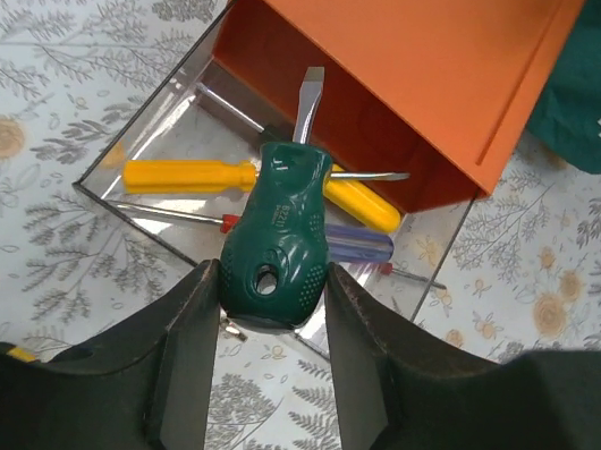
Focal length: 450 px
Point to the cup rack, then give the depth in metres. cup rack not visible
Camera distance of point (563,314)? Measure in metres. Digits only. 0.442
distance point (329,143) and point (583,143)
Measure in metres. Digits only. 0.225
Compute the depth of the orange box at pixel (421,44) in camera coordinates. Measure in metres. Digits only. 0.229
